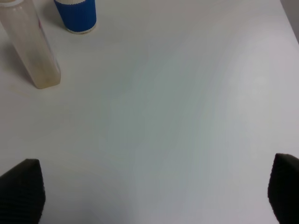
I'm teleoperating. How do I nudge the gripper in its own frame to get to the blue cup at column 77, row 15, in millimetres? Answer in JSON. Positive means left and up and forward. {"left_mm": 118, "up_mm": 46, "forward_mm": 387}
